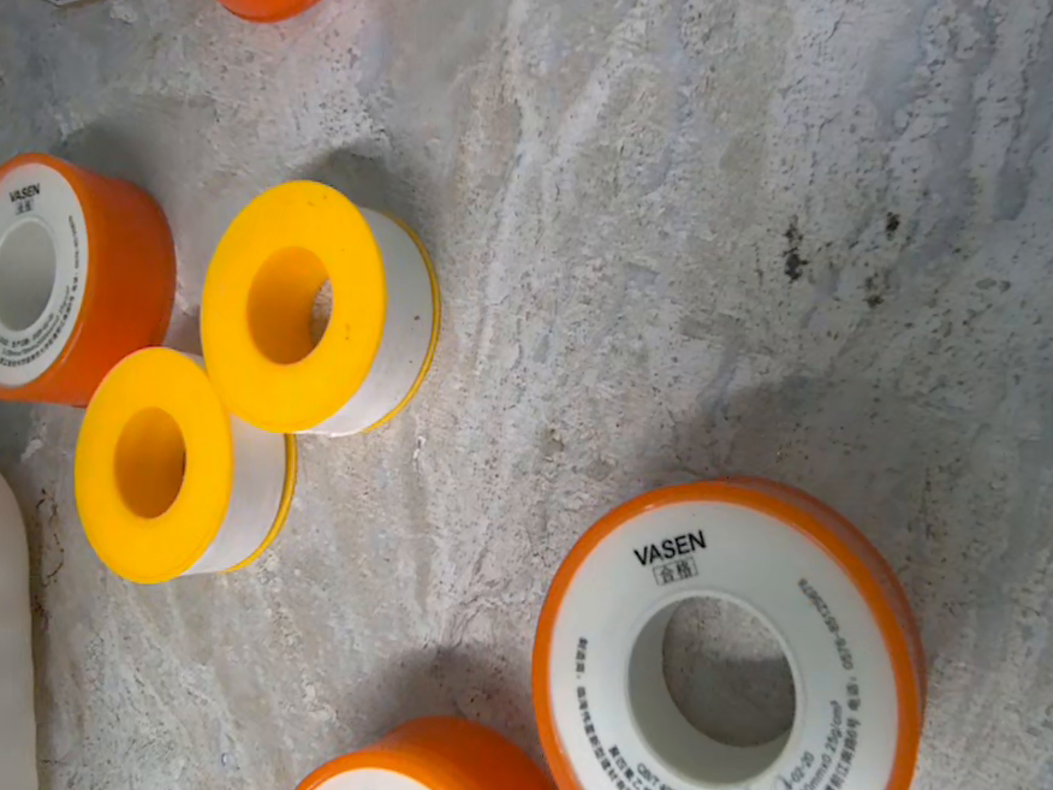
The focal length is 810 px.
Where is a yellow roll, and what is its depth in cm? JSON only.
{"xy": [148, 506], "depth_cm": 21.5}
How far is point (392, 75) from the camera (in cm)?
21.3
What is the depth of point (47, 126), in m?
0.27
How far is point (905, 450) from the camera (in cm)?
15.4
